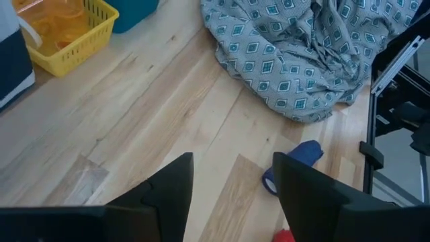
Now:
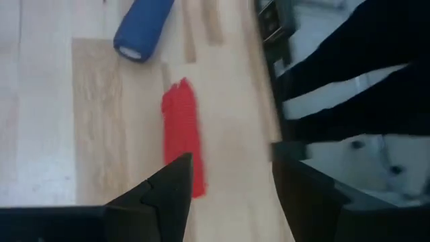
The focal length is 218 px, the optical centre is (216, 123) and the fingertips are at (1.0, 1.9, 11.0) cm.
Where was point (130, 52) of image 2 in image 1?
[270, 185]
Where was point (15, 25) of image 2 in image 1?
[215, 132]
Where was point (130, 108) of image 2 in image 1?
[250, 221]
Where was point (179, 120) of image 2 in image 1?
out of view
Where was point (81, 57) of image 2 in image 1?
[238, 167]
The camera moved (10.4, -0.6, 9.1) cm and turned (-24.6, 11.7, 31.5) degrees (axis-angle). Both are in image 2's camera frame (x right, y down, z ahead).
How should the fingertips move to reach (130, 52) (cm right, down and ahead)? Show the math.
In image 1: (270, 185)
Lens distortion: small
Corrected for the turn = (270, 185) rotated by (24.6, -11.7, -31.5) degrees = (224, 69)
Disparity in x = 224 - 130 = 94 px
Pixels from centre = 224 - 216 = 8 px
Depth = (focal length * move right - pixels from centre * move ahead) / disparity = (218 * 10.4 - 8 * 9.1) / 94 = (2267.2 - 72.8) / 94 = 2194.4 / 94 = 23.3 cm
Right of the camera ~ -9.4 cm
Down from the camera ~ -7.6 cm
From the fingertips = (right, down, depth) - fingertips = (-9.4, -7.6, 23.3) - (1.0, 1.9, 11.0) = (-10.4, -9.5, 12.3) cm
Between the fingers? no
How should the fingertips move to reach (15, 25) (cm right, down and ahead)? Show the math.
In image 1: (215, 132)
Lens distortion: small
Corrected for the turn = (215, 132) rotated by (24.6, -11.7, -31.5) degrees = (148, 50)
Disparity in x = 148 - 15 = 133 px
Pixels from centre = 148 - 216 = -68 px
Depth = (focal length * move right - pixels from centre * move ahead) / disparity = (218 * 10.4 - (-68) * 9.1) / 133 = (2267.2 - (-618.8)) / 133 = 2886 / 133 = 21.7 cm
Right of the camera ~ -20.3 cm
Down from the camera ~ -9.8 cm
From the fingertips = (right, down, depth) - fingertips = (-20.3, -9.8, 21.7) - (1.0, 1.9, 11.0) = (-21.3, -11.7, 10.7) cm
Between the fingers? no
